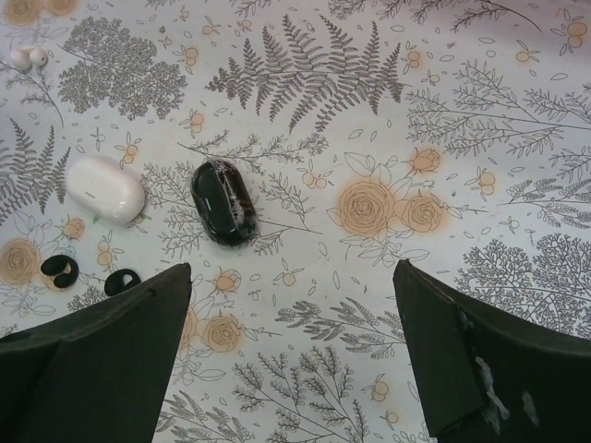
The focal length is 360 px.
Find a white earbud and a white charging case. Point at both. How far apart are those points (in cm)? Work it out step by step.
White earbud: pixel (21, 60), depth ≈ 31.8 cm
White charging case: pixel (105, 189), depth ≈ 27.3 cm
Offset across the image ≈ 15.5 cm
Depth offset = 31.8 − 27.3 = 4.5 cm
Total distance = √(offset across the image² + depth offset²) = √(15.5² + 4.5²) = 16.1 cm
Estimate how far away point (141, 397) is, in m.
0.10
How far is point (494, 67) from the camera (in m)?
0.27
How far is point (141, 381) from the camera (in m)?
0.10
